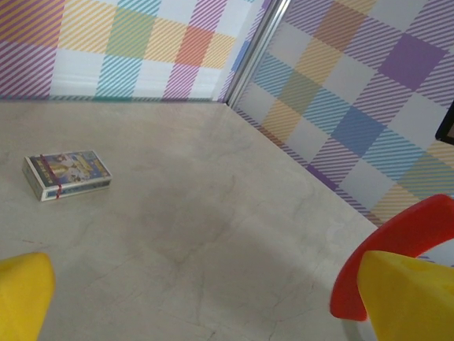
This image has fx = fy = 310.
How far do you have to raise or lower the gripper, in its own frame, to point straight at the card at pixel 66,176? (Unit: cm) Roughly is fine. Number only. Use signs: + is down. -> 11
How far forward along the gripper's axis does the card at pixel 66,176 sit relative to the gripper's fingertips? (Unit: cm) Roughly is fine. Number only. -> 25
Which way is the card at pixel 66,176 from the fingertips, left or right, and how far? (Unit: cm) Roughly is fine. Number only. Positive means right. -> -16
